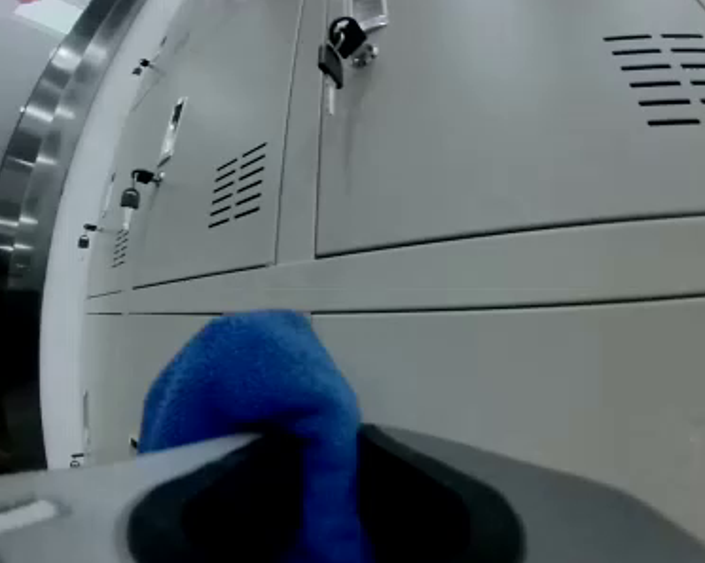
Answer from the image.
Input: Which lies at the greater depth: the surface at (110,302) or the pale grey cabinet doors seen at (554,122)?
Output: the surface at (110,302)
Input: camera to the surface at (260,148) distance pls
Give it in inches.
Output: 8.0 in
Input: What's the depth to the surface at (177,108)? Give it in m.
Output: 0.331 m
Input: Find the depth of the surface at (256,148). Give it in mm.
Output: 206 mm
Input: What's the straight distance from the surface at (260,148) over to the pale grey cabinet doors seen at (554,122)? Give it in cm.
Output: 19.2 cm
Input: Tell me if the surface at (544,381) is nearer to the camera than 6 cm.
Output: no
